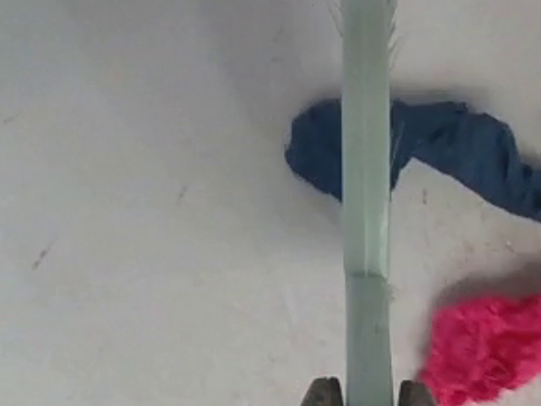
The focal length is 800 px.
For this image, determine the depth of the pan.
Pan not visible.
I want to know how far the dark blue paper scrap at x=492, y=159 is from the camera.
297mm.
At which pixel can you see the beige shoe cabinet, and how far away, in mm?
No beige shoe cabinet in this image.
